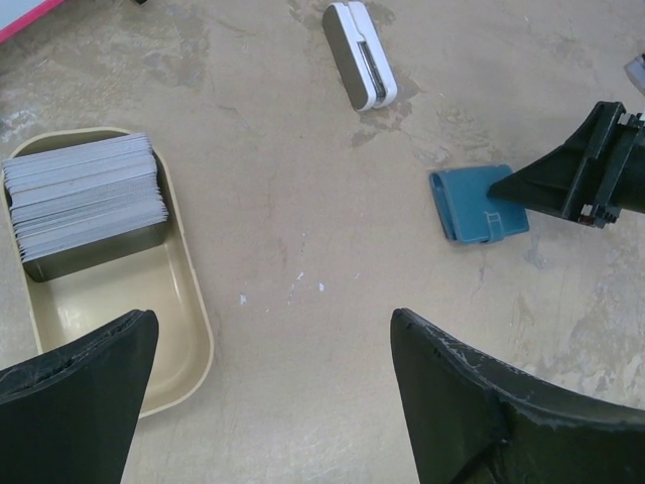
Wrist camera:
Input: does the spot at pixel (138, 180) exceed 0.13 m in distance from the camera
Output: yes
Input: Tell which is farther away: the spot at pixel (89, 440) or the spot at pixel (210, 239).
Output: It would be the spot at pixel (210, 239).
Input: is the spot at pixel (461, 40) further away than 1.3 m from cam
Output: no
